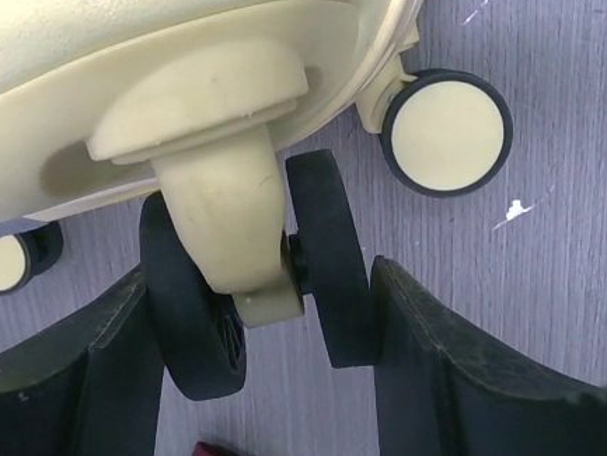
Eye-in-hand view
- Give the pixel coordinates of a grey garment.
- No grey garment in view, so I can't say.
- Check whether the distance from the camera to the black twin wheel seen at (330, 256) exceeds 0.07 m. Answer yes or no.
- Yes.
